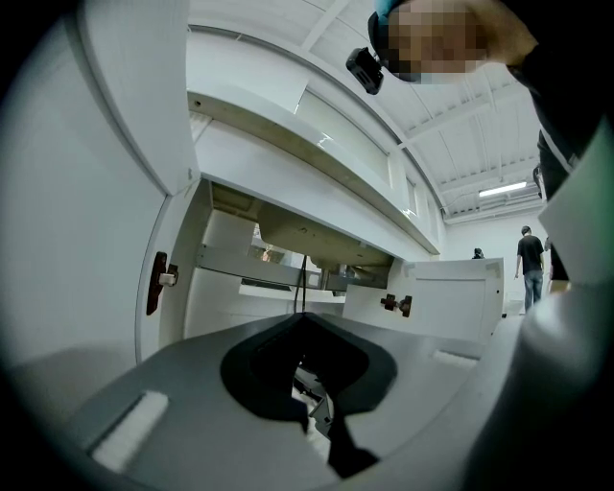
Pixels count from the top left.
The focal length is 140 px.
1. what depth is the spot at column 304, row 158 at
Measure in cm.
~22.0 cm.
2. Find the real distance, not the image one, between the spot at column 184, row 298 and the spot at column 194, row 320. Measure in cm.
~17.1 cm.
3. I'd like the distance from the camera to the spot at column 316, row 211. Measure in cm.
~22.8 cm.
4. Which of the two, the spot at column 411, row 201 or the spot at column 184, row 298, is further from the camera?
The spot at column 411, row 201.
5. Compute the depth of the spot at column 249, row 123 in camera coordinates. Measure in cm.
~16.3 cm.
6. What's the camera depth reading for the spot at column 250, row 186 (cm)?
~17.7 cm.
7. How far is the spot at column 304, row 158 away from the spot at column 316, row 211 (cm)?
~9.2 cm.
8. Camera distance of the spot at column 194, row 320 (cm)?
~46.1 cm.
